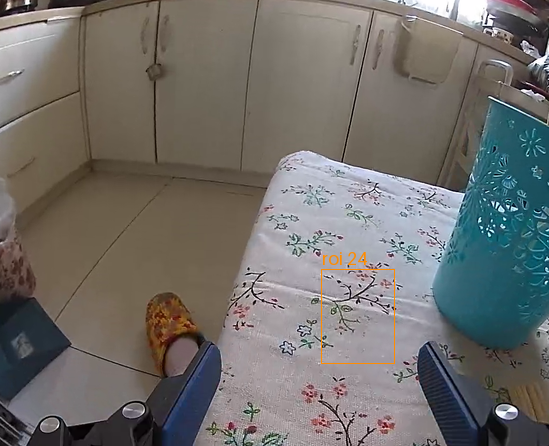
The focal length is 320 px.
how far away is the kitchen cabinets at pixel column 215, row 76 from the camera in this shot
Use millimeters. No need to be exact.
1042 millimeters

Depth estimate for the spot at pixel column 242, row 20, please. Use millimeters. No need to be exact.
919 millimeters

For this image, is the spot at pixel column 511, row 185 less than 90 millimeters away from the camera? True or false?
false

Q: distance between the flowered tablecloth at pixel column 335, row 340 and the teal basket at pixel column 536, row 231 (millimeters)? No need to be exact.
139 millimeters

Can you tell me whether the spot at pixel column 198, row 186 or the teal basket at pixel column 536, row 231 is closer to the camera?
the teal basket at pixel column 536, row 231

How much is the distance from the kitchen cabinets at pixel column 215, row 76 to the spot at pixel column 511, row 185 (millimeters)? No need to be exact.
1085 millimeters

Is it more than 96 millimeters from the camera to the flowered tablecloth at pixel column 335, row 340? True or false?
true

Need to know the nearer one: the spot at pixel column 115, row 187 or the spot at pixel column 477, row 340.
the spot at pixel column 477, row 340

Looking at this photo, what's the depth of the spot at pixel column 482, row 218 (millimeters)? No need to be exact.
169 millimeters

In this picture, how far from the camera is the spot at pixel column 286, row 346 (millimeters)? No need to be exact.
178 millimeters

